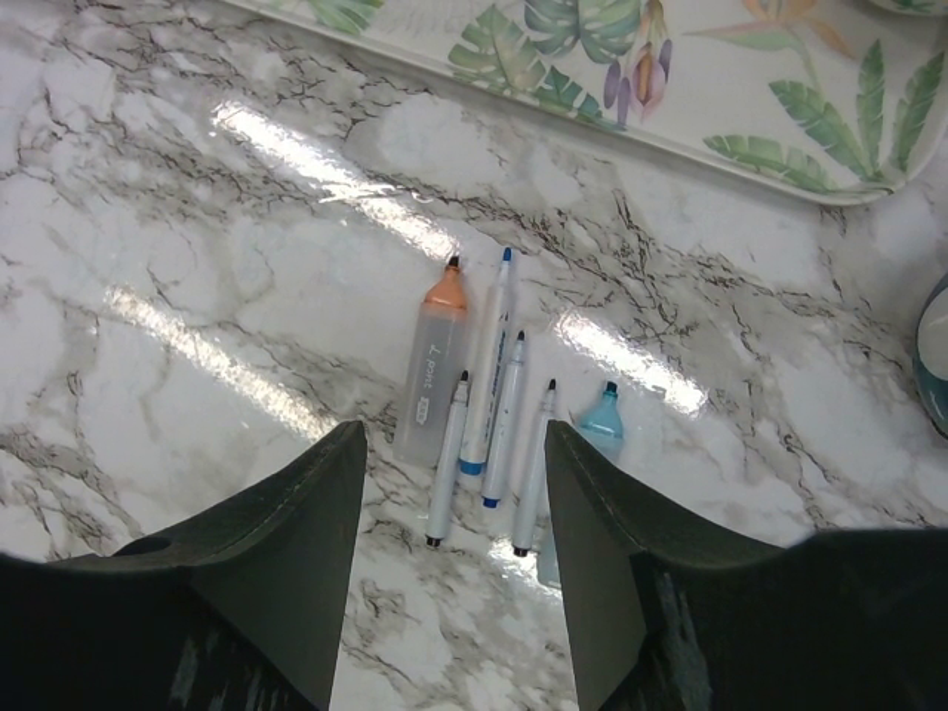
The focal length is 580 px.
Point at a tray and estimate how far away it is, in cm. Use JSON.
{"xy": [815, 99], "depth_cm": 27.4}
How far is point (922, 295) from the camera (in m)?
0.28
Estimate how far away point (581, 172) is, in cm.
28.7
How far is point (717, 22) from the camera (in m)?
0.28
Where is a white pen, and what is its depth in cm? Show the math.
Pixel: (535, 485)
Endpoints: (518, 556), (555, 380)
Apparent span = √((555 − 518)² + (556 − 380)²) = 180 px
Actual span ≈ 8.9 cm
Distance = focal length × actual span ÷ apparent span = 580 × 8.9 ÷ 180 = 28.7 cm
